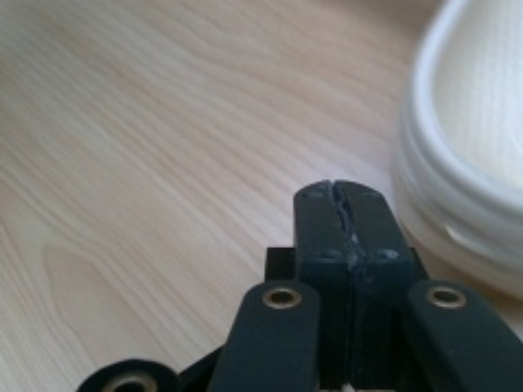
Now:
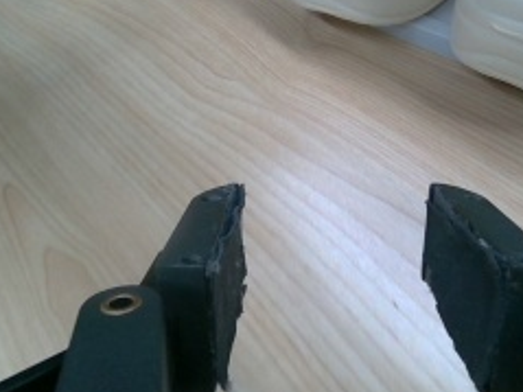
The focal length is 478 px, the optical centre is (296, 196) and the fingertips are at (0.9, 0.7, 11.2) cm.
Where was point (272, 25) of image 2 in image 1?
out of view
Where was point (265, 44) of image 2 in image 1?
out of view
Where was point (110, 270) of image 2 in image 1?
[126, 267]
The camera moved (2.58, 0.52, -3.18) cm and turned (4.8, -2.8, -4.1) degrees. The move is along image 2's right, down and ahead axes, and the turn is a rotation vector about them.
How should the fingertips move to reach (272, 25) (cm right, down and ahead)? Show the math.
Same point in image 1: out of view, so can't triangulate
Depth ≈ 28.1 cm
Right of the camera = (x − centre x) × depth / focal length = (272 − 296) × 28.1 / 478 = -1.4 cm
Down from the camera = (y − centre y) × depth / focal length = (25 − 196) × 28.1 / 478 = -10.1 cm
Offset = (right, down, depth) − fingertips = (-1.4, -10.1, 28.1) − (0.9, 0.7, 11.2) = (-2.3, -10.8, 16.9) cm
Between the fingers? no
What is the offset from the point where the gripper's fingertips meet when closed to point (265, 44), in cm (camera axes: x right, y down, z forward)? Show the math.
Same point in image 1: out of view, so can't triangulate
Depth ≈ 27.4 cm
Right of the camera = (x − centre x) × depth / focal length = (265 − 296) × 27.4 / 478 = -1.8 cm
Down from the camera = (y − centre y) × depth / focal length = (44 − 196) × 27.4 / 478 = -8.7 cm
Offset = (right, down, depth) − fingertips = (-1.8, -8.7, 27.4) − (0.9, 0.7, 11.2) = (-2.7, -9.4, 16.2) cm
Between the fingers? no
